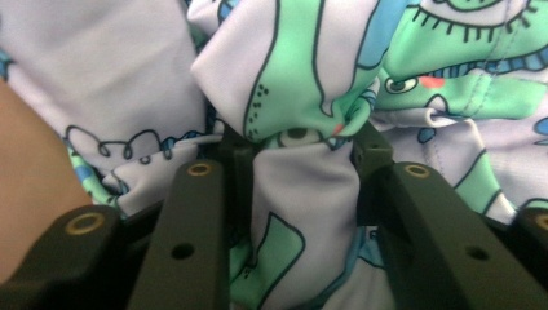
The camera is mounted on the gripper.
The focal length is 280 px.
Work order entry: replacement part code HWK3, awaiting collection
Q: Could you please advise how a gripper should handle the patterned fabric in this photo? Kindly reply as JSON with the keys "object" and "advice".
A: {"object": "patterned fabric", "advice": "Pinch a fold gently but firmly, lift slowly, and avoid snagging or pulling hard on the material."}
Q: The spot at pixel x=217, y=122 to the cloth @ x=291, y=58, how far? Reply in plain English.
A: They're about 1.7 in apart.
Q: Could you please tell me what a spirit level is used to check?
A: A spirit level is used to check whether a surface is perfectly horizontal or vertical.
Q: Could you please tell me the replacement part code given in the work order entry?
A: The code is HWK3.
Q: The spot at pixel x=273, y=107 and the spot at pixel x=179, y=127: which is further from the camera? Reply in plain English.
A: the spot at pixel x=179, y=127
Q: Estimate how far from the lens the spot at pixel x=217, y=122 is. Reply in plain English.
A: Close to 4.2 in.
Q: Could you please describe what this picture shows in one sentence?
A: A close-up view shows dark gripper fingers around a bunched fold of pale fabric printed with green and blue cartoon-like designs, including eyes.
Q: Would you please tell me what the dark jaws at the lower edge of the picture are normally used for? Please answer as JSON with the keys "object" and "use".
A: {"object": "gripper jaws", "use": "grasping and holding items so they can be picked up or moved"}
